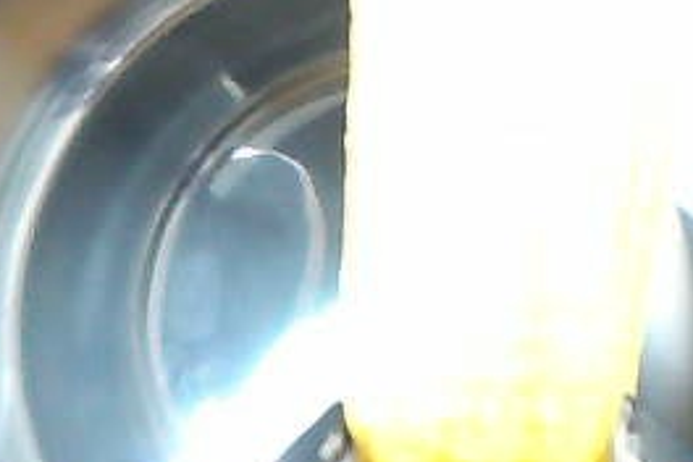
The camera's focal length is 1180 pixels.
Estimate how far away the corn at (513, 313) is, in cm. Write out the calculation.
Actual span ≈ 3.0 cm
Opposite edges: (354, 307), (643, 318)
Span in the image = sqrt((643 - 354)^2 + (318 - 307)^2) = 289 px
Distance = focal length * actual span / span in the image = 1180 * 3.0 / 289 = 12.2 cm
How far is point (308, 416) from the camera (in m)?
0.284
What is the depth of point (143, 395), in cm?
27.9
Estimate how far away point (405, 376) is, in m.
0.119
